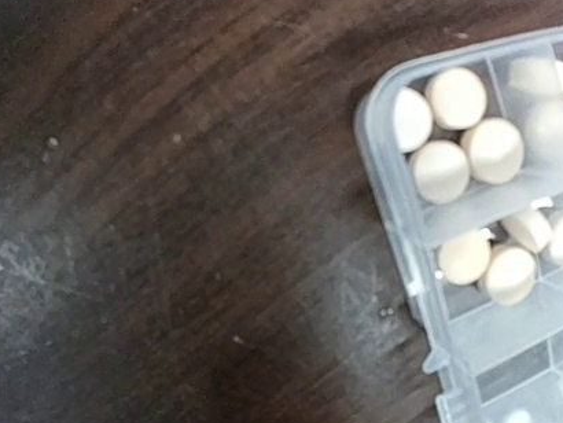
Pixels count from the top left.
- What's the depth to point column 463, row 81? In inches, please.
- 3.1 inches
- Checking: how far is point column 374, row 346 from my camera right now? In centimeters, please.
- 8.8 centimeters
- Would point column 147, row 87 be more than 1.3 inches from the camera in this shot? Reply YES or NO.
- YES
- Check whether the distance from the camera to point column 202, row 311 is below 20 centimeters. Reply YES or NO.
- YES
